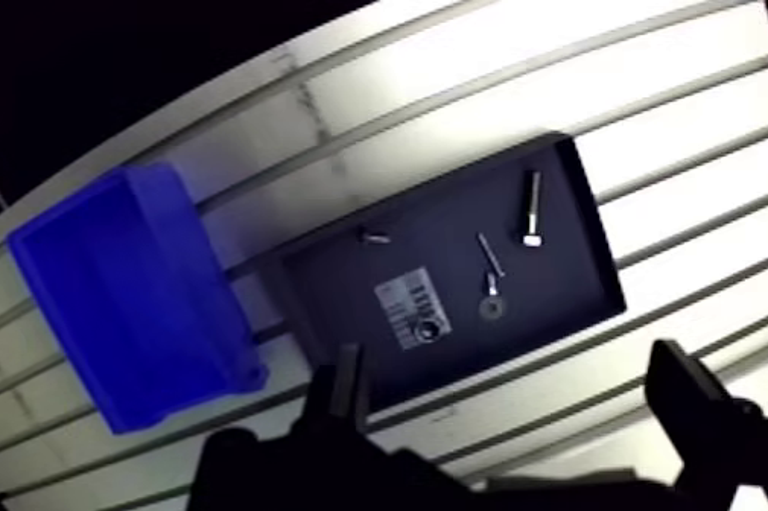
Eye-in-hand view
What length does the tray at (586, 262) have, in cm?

Approx. 20.8 cm

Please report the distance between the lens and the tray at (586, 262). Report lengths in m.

Approx. 0.384 m

